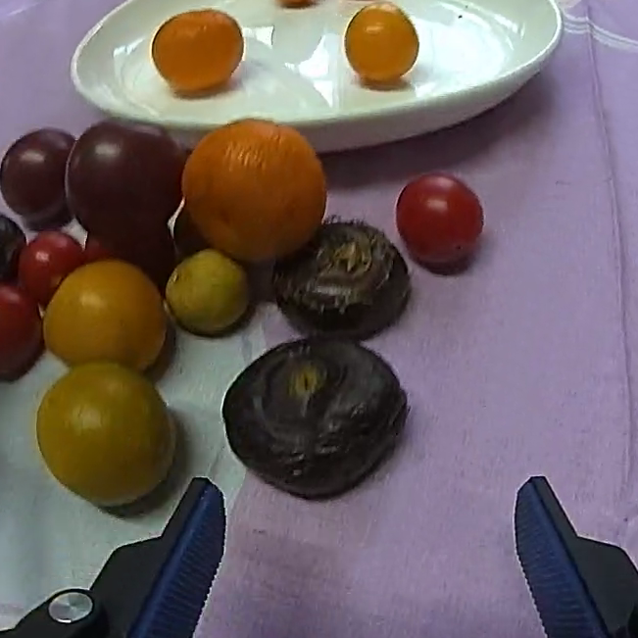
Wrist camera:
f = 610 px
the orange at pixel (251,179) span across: 4 centimetres.
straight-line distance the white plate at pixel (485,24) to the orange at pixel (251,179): 22 centimetres.
